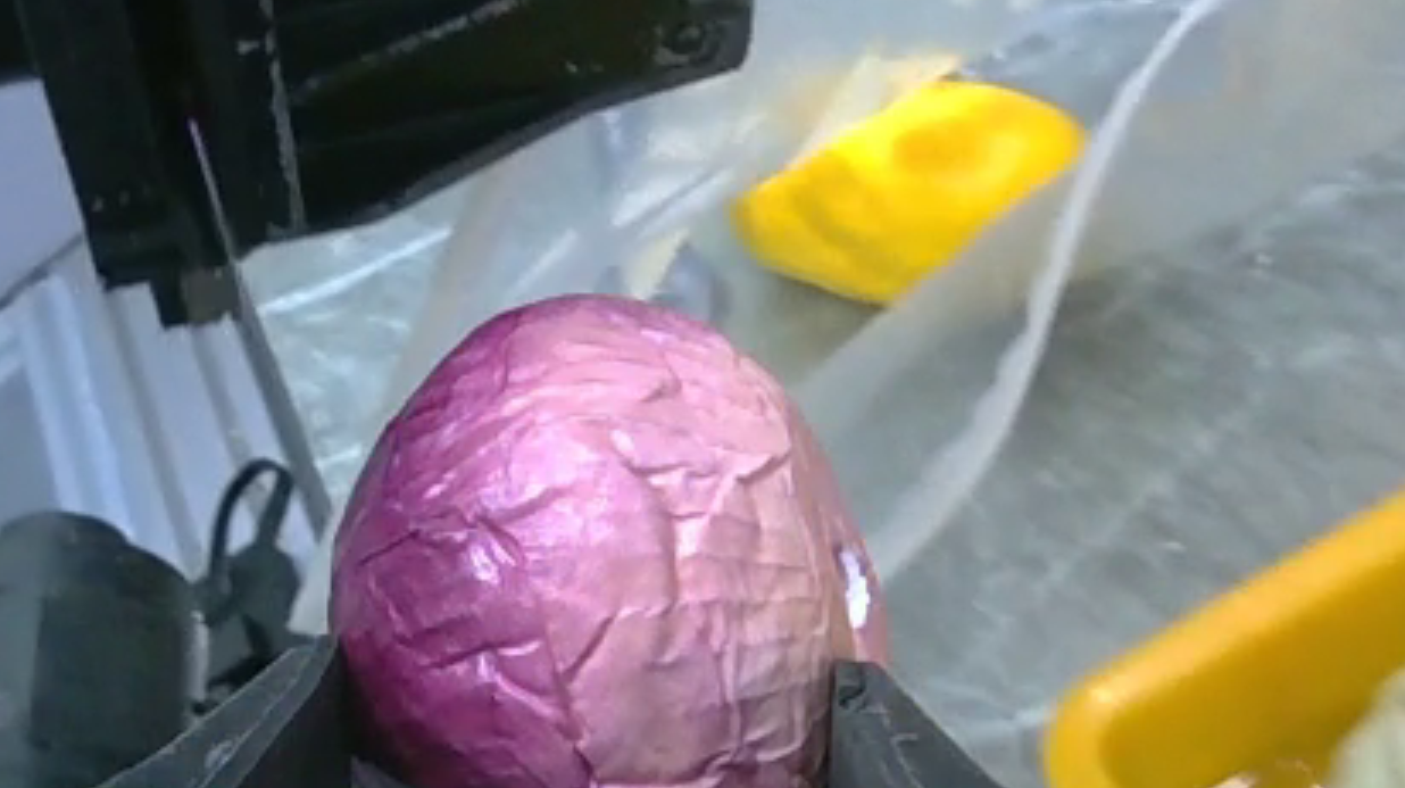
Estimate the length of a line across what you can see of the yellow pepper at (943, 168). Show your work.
Real size ≈ 8.5 cm
Edge pixels: (780, 271), (1045, 104)
Size in the image = sqrt((1045 - 780)^2 + (271 - 104)^2) = 313 px
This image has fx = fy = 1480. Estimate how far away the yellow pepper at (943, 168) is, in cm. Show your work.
Distance from the camera = focal length * real size / size in the image = 1480 * 8.5 / 313 = 40.2 cm
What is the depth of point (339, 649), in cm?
14.2
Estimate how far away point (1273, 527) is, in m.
0.355
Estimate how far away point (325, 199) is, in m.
0.204
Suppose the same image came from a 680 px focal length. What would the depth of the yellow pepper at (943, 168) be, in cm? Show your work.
Distance from the camera = focal length * real size / size in the image = 680 * 8.5 / 313 = 18.5 cm
